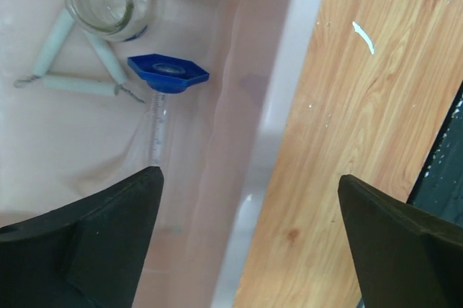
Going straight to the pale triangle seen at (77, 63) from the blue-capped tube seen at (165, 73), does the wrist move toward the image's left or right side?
Left

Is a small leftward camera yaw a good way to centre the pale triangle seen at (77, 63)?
Yes

